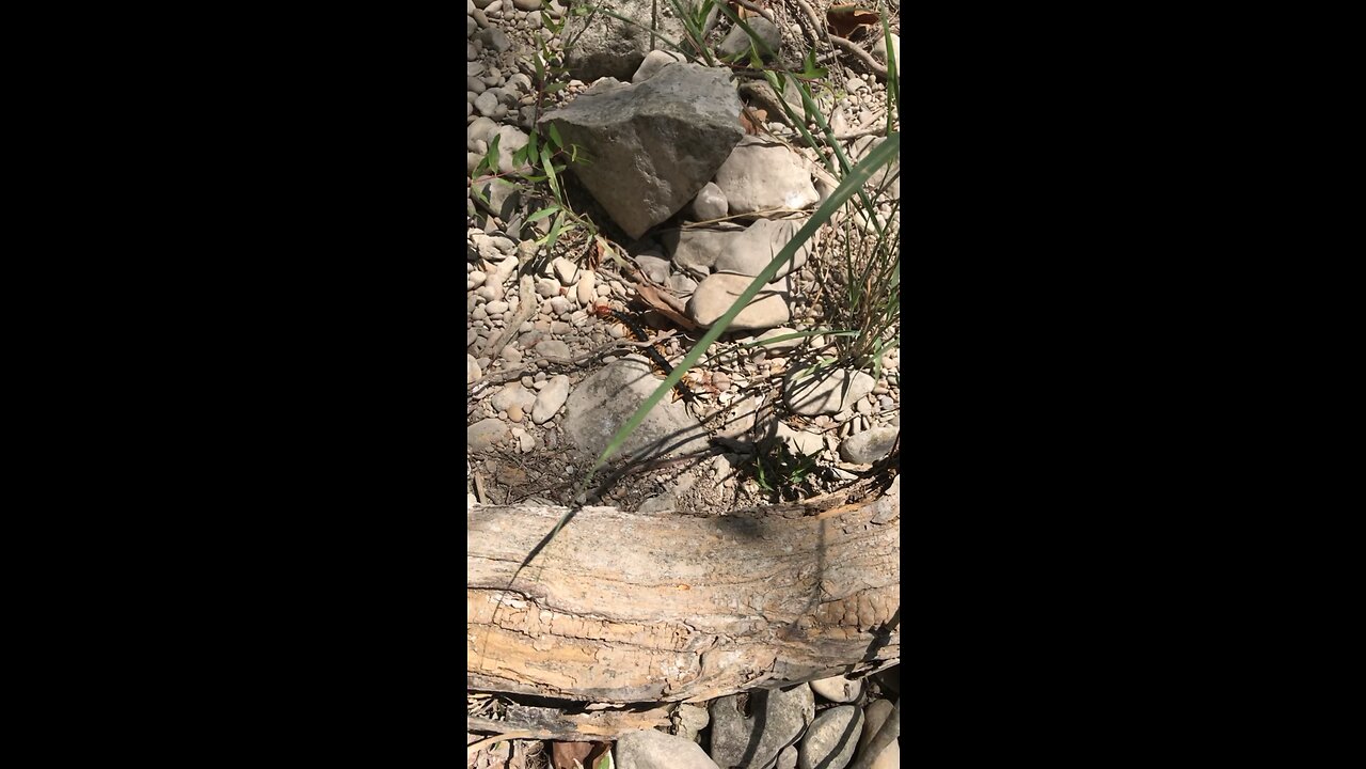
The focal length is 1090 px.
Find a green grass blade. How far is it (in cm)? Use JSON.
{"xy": [755, 288], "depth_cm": 86.0}
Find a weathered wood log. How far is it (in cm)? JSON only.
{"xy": [679, 598], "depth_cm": 105.0}
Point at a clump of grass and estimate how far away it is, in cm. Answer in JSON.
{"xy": [862, 291], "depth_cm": 131.7}
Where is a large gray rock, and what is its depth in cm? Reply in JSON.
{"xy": [650, 140], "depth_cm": 133.7}
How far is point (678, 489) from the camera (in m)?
1.25
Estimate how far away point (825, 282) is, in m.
1.36
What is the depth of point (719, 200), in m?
1.40
